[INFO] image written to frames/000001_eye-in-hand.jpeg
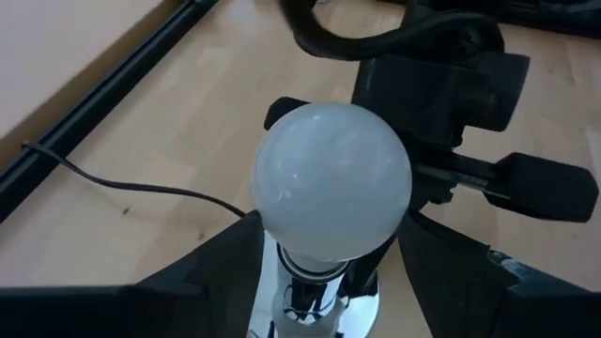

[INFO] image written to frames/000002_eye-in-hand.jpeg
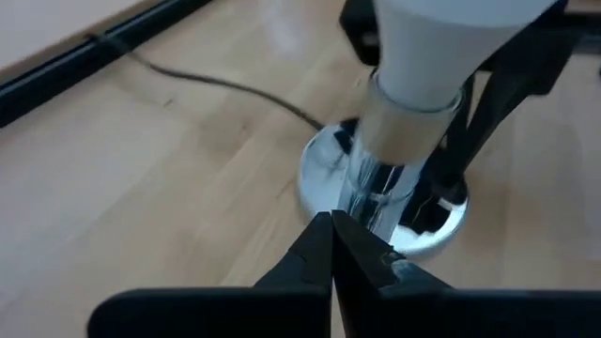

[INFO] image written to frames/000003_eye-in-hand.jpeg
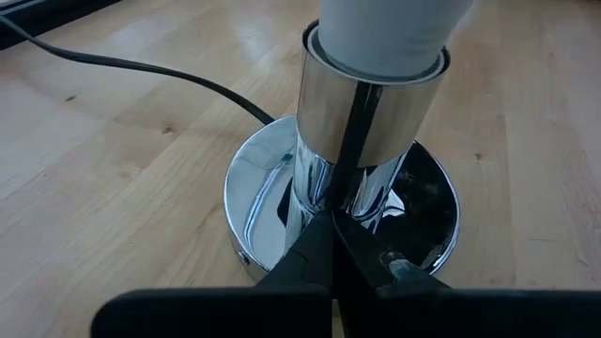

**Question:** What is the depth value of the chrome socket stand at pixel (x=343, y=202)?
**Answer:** 10.9 cm.

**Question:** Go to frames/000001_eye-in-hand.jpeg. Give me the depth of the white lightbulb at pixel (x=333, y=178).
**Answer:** 9.6 cm.

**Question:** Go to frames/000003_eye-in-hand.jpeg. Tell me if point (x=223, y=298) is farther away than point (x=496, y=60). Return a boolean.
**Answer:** False

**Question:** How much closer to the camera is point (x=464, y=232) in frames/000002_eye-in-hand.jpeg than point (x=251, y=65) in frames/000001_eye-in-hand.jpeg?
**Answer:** 16.5 cm.

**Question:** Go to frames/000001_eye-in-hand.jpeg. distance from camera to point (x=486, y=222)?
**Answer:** 23.5 cm.

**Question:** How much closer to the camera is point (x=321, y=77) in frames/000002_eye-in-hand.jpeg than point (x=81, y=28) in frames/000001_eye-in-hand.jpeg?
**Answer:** 10.5 cm.

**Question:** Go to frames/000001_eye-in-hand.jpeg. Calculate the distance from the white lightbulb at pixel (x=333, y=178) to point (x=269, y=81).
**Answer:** 25.3 cm.

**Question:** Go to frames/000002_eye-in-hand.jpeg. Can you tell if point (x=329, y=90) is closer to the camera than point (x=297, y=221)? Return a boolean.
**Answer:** False

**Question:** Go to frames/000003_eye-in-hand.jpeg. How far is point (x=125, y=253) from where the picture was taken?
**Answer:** 14.9 cm.

